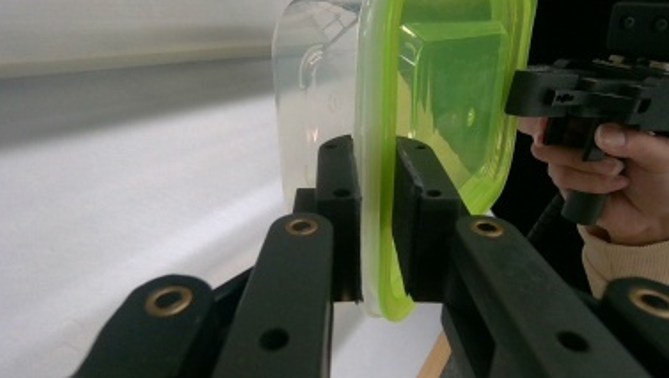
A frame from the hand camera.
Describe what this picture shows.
A black gripper holds a clear plastic container with a bright green lid in front of a white surface, while a hand at the right holds another black gripper-like device touching the lid.
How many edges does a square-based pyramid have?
A square-based pyramid has eight edges.
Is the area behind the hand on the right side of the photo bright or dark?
It is very dark, almost black.
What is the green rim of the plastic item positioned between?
It is between the two black jaws of the gripper in the foreground.
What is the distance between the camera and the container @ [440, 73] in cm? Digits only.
18.1
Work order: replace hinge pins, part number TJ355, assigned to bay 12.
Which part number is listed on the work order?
The part number listed is TJ355.
